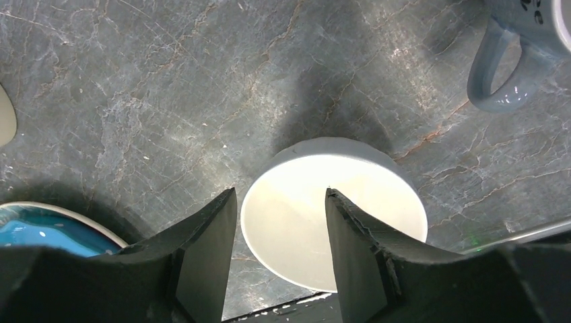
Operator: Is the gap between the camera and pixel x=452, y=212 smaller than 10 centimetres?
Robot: No.
